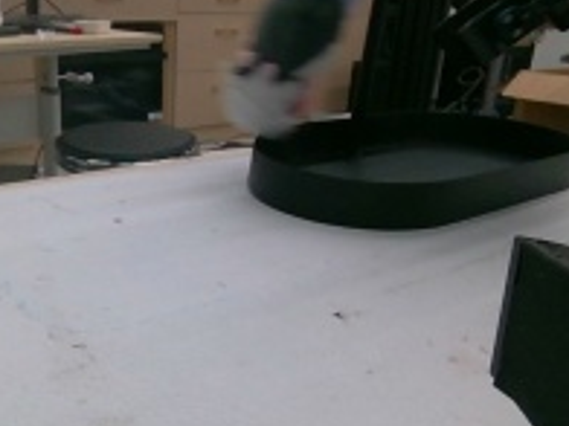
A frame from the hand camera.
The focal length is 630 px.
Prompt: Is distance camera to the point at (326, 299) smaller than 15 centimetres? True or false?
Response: false

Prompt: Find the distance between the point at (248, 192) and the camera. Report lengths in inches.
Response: 17.4

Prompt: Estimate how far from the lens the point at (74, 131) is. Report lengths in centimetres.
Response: 137.7

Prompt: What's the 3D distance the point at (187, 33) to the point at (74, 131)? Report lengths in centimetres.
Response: 157.5

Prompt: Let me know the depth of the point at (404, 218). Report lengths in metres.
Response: 0.397

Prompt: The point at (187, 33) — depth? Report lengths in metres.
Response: 2.823

